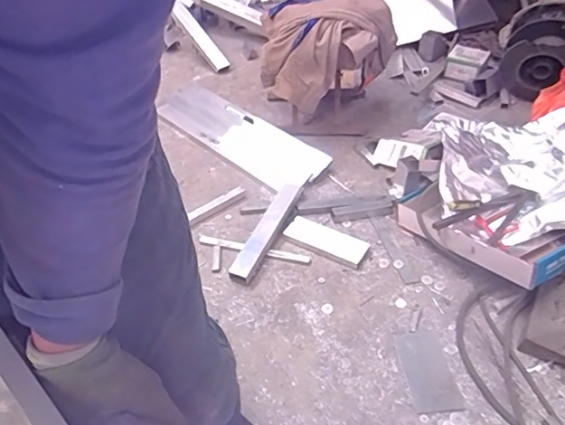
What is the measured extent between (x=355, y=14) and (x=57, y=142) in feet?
4.454

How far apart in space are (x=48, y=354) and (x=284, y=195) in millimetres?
1084

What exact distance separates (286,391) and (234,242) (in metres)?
0.430

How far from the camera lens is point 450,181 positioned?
1340 mm

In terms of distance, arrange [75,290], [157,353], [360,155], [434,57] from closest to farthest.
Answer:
[75,290]
[157,353]
[360,155]
[434,57]

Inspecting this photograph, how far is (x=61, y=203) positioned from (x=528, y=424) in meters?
0.985

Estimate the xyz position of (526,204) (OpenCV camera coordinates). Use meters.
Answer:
(0.589, -0.017, 1.264)

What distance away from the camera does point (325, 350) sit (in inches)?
43.00

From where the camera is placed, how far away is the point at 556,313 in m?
1.082

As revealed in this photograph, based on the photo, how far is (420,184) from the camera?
4.906ft

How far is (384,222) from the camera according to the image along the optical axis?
137.3 cm

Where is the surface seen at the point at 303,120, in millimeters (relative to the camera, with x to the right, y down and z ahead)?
(67, -303, 1709)

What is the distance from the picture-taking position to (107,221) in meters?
0.343

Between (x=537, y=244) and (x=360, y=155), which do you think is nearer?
(x=537, y=244)

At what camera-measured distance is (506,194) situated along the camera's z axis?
1.306 m

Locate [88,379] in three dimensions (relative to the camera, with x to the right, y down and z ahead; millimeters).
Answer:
(-156, 134, 392)

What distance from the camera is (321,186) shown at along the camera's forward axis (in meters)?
1.488

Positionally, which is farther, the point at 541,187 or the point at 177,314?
the point at 541,187

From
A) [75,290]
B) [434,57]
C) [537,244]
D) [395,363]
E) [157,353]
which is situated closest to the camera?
[75,290]

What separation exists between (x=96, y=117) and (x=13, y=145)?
0.240 ft

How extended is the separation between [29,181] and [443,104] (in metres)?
1.663

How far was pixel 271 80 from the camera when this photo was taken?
1501 millimetres

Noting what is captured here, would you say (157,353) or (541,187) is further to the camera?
(541,187)
